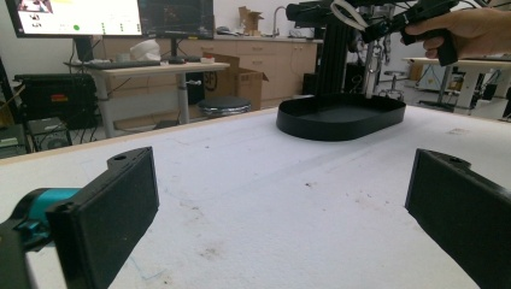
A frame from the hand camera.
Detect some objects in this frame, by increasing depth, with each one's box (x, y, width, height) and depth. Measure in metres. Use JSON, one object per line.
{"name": "white desk", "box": [0, 107, 511, 182], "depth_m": 0.239}
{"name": "black oval tray", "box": [276, 94, 130, 47], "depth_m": 0.518}
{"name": "computer monitor", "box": [6, 0, 135, 37], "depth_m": 1.210}
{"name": "black round stool", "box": [198, 96, 53, 22], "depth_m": 1.379}
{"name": "black keyboard", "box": [83, 60, 77, 10], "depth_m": 1.470}
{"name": "white desk", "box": [89, 63, 140, 75], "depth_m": 1.605}
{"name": "white desk", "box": [404, 58, 107, 61], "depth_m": 1.633}
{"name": "computer monitor", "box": [139, 0, 76, 39], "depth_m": 1.656}
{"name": "black keyboard", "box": [161, 55, 40, 8], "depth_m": 1.711}
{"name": "cardboard box", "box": [0, 101, 14, 27], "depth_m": 1.911}
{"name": "cardboard box", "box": [205, 53, 64, 58], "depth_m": 2.209}
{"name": "cardboard box", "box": [239, 6, 25, 30], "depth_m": 2.855}
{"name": "wooden cabinet", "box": [180, 40, 137, 68], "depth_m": 3.104}
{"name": "black round stool", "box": [378, 71, 28, 30], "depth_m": 3.537}
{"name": "cardboard box", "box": [409, 64, 14, 17], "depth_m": 3.915}

